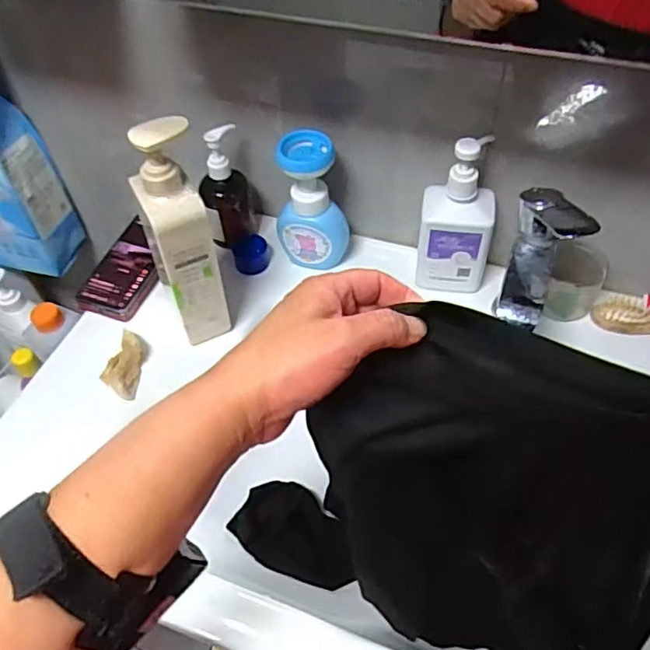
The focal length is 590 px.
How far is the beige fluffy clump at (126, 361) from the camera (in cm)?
66.6
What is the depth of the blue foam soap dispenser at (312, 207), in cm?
70.7
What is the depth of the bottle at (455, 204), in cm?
66.4
